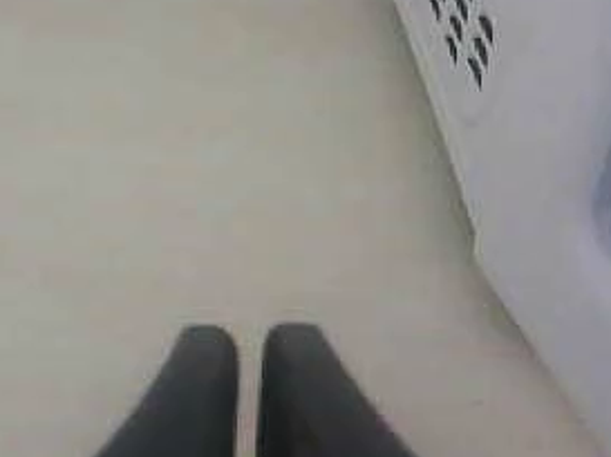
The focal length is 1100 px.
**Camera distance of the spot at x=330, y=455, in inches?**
3.3 in.

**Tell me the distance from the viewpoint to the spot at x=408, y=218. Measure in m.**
The camera is 0.472 m from the spot at x=408, y=218.

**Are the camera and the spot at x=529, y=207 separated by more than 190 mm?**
Yes.

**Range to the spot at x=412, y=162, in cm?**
50.8 cm, roughly.

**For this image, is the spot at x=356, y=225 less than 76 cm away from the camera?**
Yes.

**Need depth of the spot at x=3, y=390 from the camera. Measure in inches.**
14.2 in or so.

